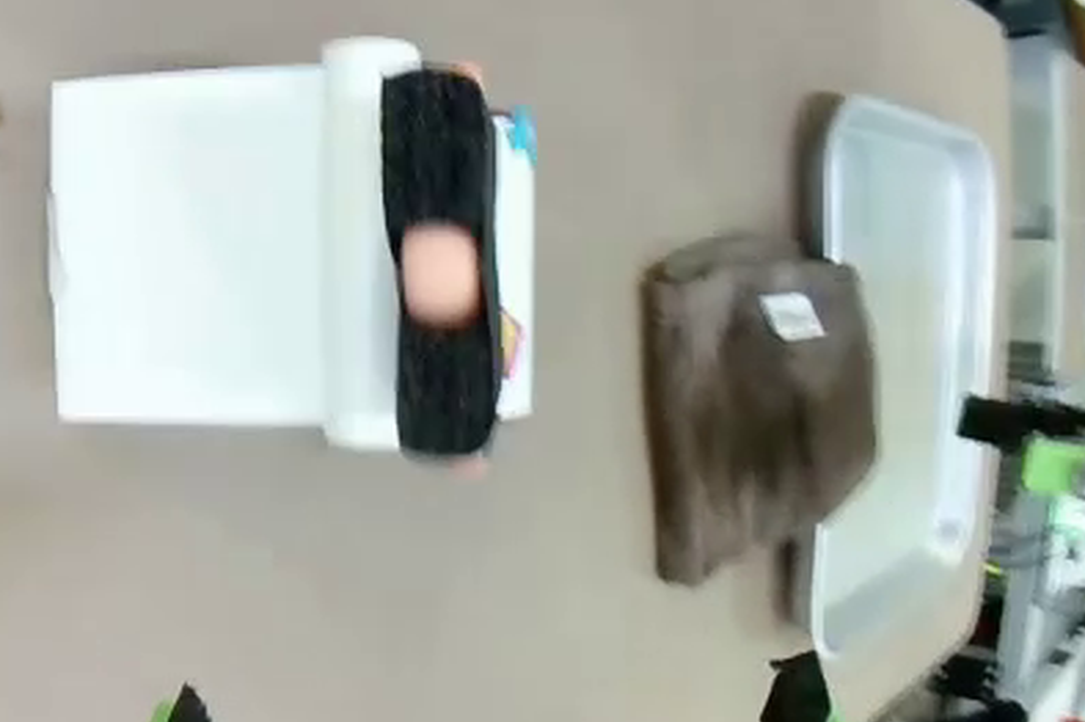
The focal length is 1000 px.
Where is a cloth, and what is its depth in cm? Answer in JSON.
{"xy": [755, 406], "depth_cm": 49.4}
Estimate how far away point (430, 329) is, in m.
0.201
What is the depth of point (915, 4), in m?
0.656
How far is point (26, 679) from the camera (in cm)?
29.6
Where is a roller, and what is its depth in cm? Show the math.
Position in the image: (433, 274)
Endpoints: (434, 69), (448, 455)
Size in the image = sqrt((448 - 434)^2 + (455 - 69)^2) = 386 px
Real size ≈ 7.8 cm
Distance from the camera = focal length * real size / size in the image = 1000 * 7.8 / 386 = 20.2 cm
